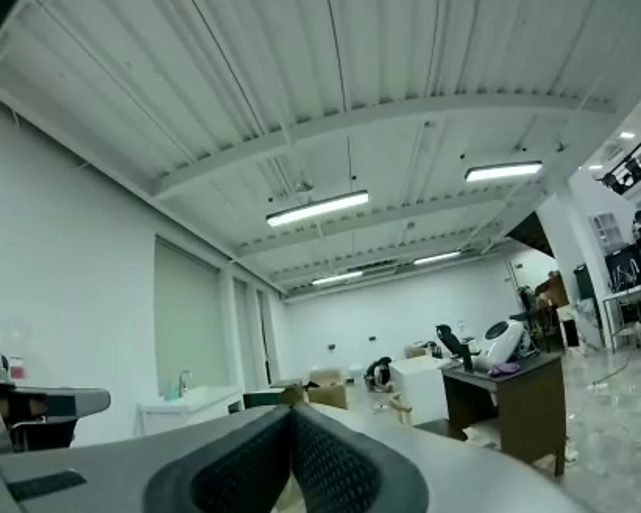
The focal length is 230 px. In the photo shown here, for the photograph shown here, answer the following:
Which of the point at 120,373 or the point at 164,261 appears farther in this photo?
the point at 164,261

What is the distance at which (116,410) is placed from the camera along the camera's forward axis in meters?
1.110

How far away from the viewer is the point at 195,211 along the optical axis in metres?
2.687

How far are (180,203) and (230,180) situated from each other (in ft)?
2.264

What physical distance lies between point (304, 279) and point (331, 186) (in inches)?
100.95

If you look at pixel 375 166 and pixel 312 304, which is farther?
pixel 312 304

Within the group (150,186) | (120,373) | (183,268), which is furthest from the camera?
(183,268)

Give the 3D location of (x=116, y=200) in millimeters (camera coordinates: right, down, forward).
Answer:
(-1864, -583, 1721)

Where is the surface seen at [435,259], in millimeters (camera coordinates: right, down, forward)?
(2564, 29, 5055)

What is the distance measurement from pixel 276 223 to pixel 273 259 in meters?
1.925

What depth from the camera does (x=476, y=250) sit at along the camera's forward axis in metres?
5.012

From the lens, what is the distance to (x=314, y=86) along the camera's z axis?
1663 millimetres

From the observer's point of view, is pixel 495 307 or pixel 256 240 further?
pixel 495 307

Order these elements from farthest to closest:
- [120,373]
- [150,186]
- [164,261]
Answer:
[164,261]
[150,186]
[120,373]

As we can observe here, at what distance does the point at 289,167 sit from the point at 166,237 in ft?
5.287

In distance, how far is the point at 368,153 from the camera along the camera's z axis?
2.475m

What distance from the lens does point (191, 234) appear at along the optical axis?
285.8cm

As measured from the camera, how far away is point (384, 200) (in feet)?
11.102

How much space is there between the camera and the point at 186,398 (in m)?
1.703

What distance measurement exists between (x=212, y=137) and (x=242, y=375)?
3.139 meters

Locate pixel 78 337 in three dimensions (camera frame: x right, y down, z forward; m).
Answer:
(-1.642, 0.508, 1.061)

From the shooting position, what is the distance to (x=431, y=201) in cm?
358.9

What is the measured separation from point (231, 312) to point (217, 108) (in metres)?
2.766
